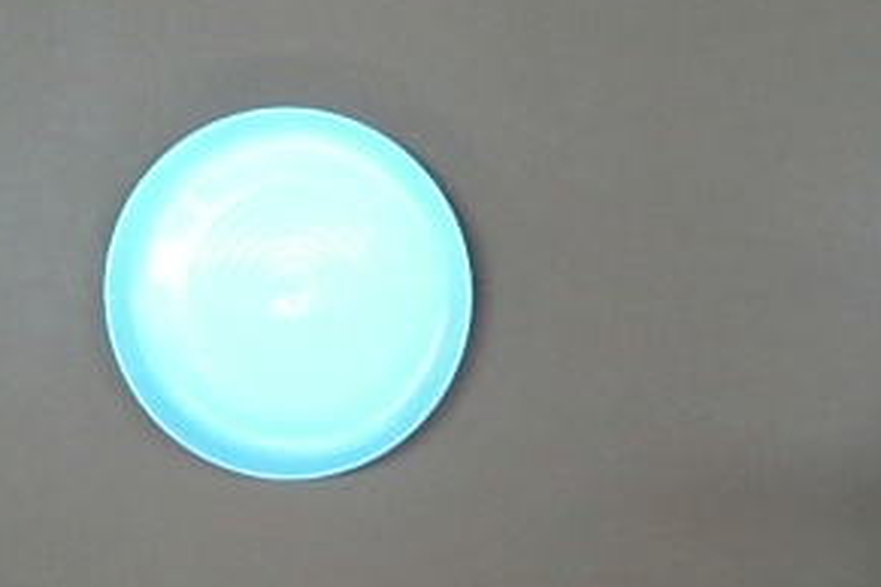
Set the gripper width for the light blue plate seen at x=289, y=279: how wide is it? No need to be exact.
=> 186 millimetres
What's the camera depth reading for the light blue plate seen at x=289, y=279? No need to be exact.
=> 600 millimetres
